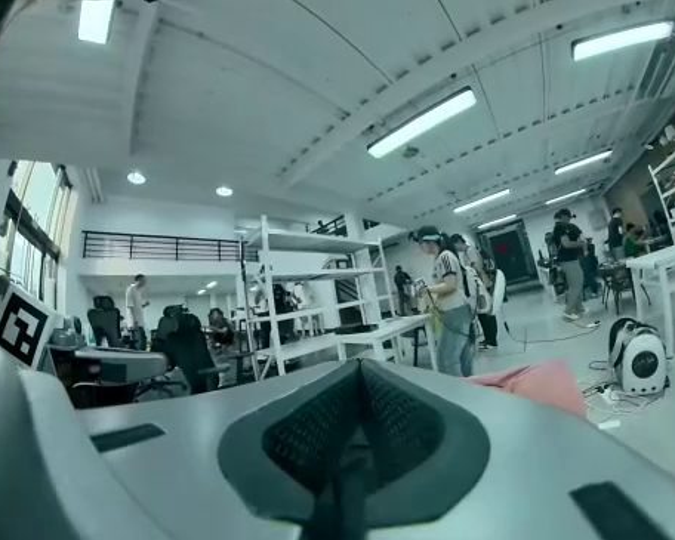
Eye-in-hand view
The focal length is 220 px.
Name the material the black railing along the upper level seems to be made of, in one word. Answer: Metal
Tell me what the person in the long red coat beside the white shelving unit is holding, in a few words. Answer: No red coat; they're wearing a light T-shirt.
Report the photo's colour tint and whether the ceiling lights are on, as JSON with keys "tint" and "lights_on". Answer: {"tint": "blue-green", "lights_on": true}
How far is the point at (190, 175) from me, looking through this camera? (Unit: meters) Answer: About 2.65 m
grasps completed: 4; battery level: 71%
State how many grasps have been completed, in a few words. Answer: 4 grasps completed
